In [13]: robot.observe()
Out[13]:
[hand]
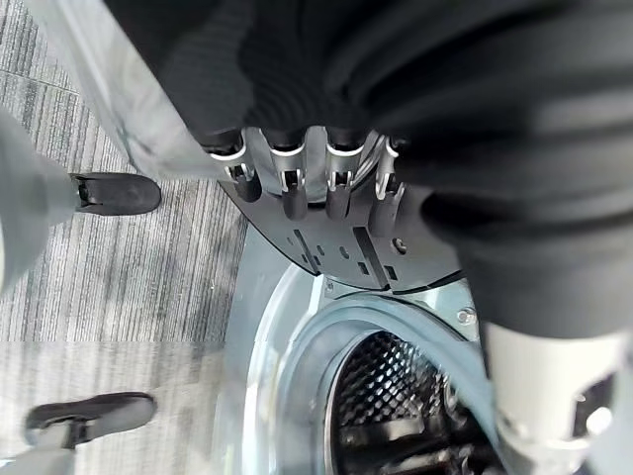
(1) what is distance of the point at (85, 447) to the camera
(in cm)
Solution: 55.2 cm
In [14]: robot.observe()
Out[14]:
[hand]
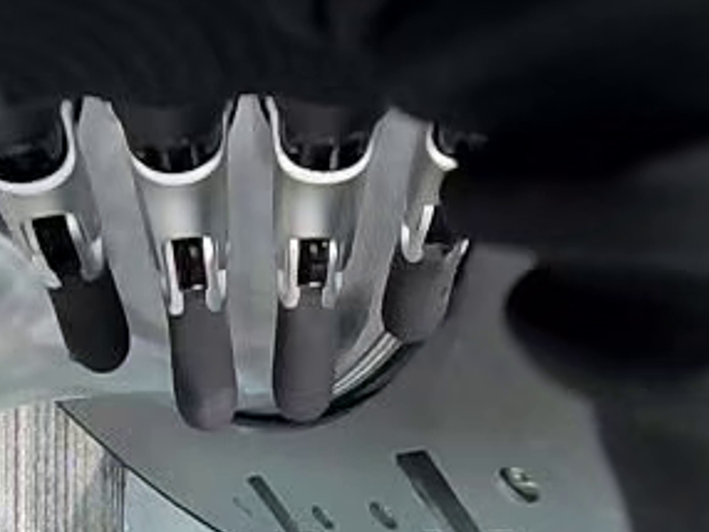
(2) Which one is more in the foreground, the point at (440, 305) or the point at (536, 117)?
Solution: The point at (536, 117)
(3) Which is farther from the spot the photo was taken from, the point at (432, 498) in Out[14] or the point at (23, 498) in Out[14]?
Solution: The point at (23, 498) in Out[14]
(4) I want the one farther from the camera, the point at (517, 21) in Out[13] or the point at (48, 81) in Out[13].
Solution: The point at (48, 81) in Out[13]
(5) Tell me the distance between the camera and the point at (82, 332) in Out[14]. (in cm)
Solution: 14.5 cm
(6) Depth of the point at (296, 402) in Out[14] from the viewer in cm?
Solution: 18.6 cm
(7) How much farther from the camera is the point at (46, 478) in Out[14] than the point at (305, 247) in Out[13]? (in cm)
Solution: 31.7 cm
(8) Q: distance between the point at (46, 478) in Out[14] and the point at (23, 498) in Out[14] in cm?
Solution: 2.3 cm
